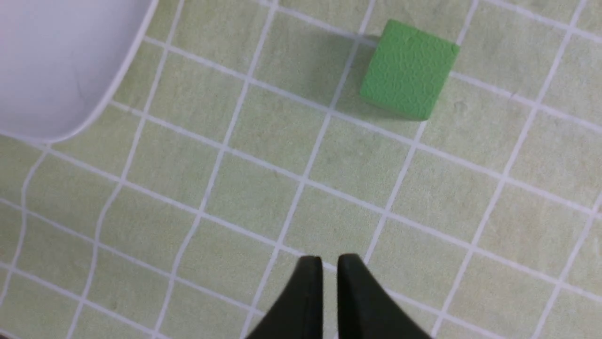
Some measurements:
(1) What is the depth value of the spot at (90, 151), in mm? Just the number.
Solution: 251
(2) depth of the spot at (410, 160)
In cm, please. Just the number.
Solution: 23.2
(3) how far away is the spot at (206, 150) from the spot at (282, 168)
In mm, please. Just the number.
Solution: 45
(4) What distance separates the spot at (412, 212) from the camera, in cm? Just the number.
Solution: 23.4
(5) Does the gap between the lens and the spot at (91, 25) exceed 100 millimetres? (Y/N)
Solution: Y.
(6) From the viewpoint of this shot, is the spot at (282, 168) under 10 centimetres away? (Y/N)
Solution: N.
